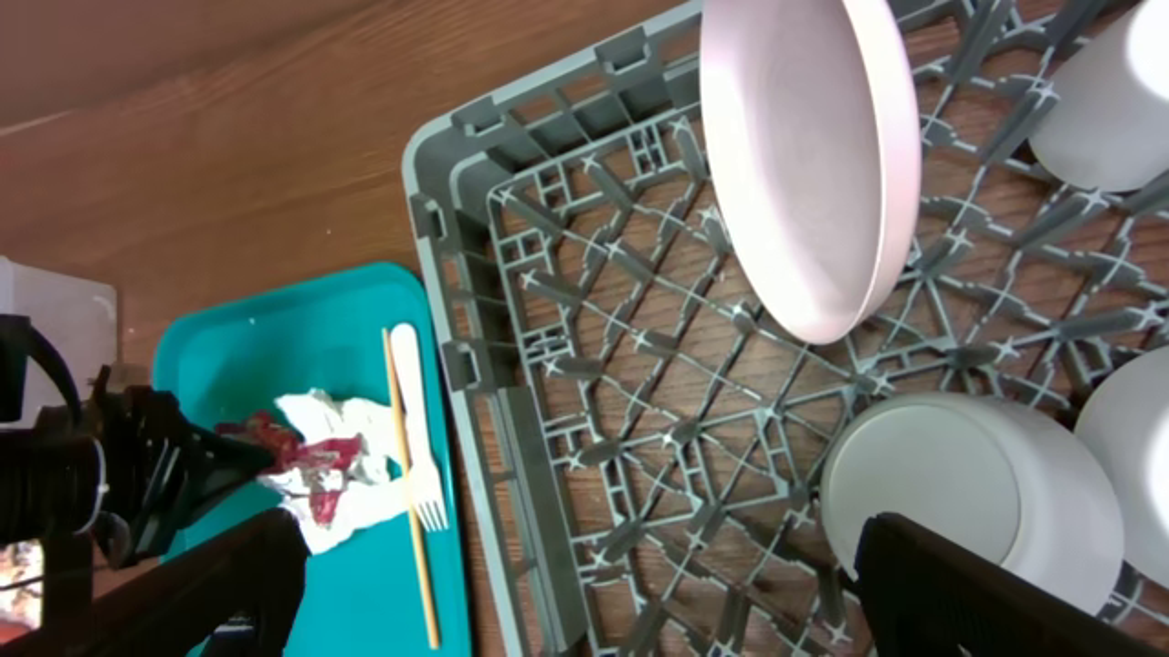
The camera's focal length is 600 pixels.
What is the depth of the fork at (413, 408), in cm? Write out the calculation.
Actual span ≈ 15.8 cm
Edge pixels: (399, 323), (433, 530)
Span in the image = √((433 − 399)² + (530 − 323)²) = 210 px
Distance from the camera = focal length × actual span / span in the image = 600 × 15.8 / 210 = 45.1 cm
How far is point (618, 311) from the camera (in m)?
0.402
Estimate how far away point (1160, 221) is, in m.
0.308
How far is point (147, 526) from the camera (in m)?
0.363
